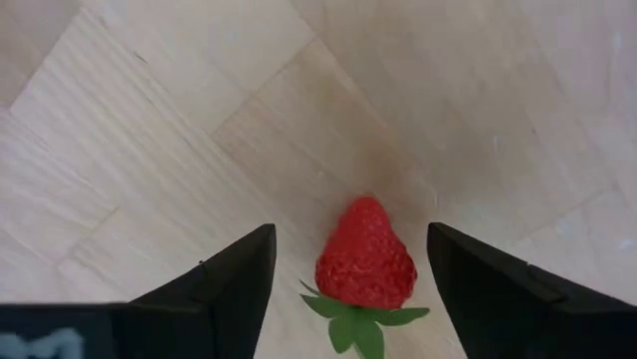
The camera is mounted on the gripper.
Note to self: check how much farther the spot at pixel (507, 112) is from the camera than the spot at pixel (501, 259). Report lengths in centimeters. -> ~2.4 cm
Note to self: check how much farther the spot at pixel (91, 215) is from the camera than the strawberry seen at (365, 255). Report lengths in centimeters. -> ~2.4 cm
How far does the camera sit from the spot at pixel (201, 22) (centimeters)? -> ~9.3 cm
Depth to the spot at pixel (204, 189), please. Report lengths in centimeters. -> ~11.5 cm
